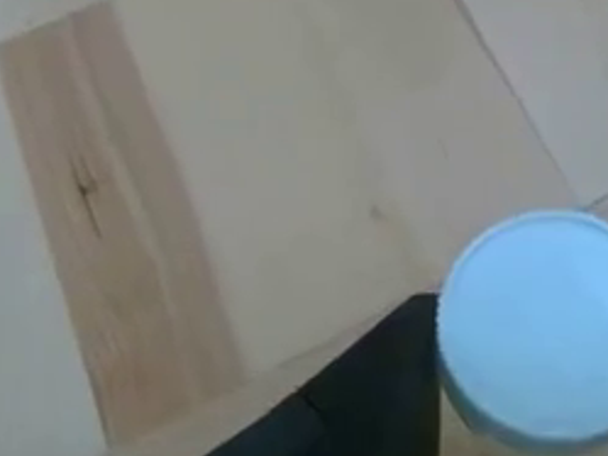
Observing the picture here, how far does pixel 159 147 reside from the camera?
23.4cm

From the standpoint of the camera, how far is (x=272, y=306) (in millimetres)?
211

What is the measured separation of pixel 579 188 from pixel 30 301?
0.485ft

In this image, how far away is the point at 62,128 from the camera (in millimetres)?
244

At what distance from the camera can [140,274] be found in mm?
223

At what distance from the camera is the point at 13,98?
0.252m

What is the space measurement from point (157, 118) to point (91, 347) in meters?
0.066

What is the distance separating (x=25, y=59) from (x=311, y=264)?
0.367 ft

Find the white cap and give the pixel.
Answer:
(557, 330)

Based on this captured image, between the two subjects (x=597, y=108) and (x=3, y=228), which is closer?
(x=597, y=108)

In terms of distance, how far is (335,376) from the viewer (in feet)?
0.263

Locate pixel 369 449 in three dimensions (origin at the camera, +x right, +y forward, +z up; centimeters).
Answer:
(0.6, 7.1, -1.9)

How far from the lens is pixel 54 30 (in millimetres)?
257

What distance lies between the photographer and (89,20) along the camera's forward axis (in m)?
0.255

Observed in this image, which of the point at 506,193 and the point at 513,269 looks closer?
the point at 513,269

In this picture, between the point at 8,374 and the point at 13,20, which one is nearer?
the point at 8,374

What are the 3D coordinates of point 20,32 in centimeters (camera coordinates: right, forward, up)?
(-8.4, 25.9, 6.0)

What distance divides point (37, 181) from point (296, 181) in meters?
0.074
